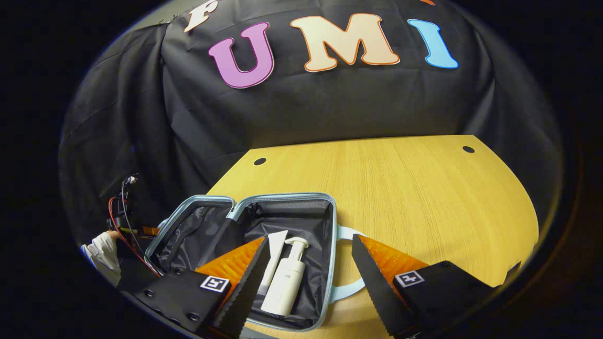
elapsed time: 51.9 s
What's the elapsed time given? The elapsed time is 51.9 s.
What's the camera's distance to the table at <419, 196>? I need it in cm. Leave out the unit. 35.0
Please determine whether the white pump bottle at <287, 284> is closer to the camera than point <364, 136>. yes
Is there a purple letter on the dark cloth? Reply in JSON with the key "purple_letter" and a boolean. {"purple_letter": true}
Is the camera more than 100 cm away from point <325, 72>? no
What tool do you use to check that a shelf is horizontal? a spirit level
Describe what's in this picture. A gripper with two orange-and-black fingers reaches toward an open case with light blue trim holding a white pump bottle and a white tube, on a wooden table with a black cloth and colorful letters behind it.
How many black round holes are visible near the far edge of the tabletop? two holes
